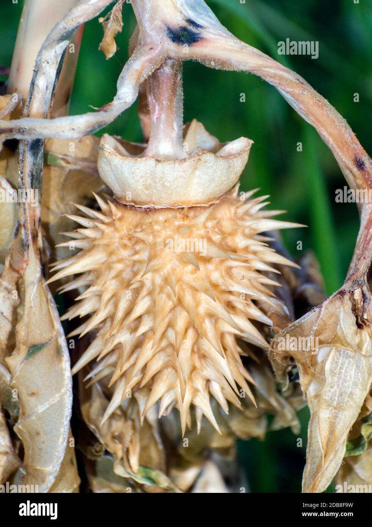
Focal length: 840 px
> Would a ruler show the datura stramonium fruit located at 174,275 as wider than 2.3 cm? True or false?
True
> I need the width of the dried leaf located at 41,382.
1.0 cm
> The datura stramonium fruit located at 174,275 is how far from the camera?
13.6 cm
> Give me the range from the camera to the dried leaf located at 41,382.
14.2 cm
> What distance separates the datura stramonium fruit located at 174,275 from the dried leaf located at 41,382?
3.0 cm
